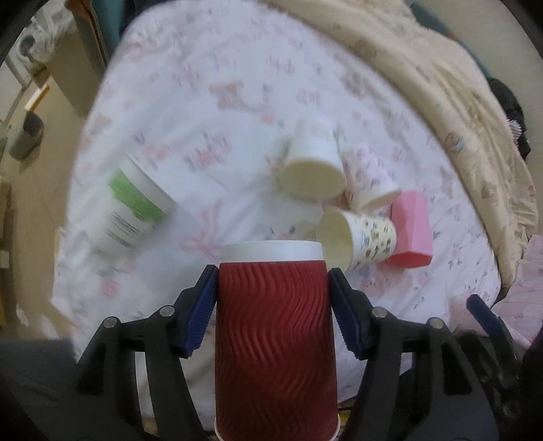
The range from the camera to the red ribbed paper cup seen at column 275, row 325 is 8.5 centimeters.
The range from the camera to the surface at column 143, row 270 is 17.7 centimeters.
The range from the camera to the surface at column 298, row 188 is 22.7 centimeters.
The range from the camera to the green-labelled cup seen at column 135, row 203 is 14.4 centimeters.
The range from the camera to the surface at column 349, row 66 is 33.5 centimeters.
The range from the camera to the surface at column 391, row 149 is 30.2 centimeters.
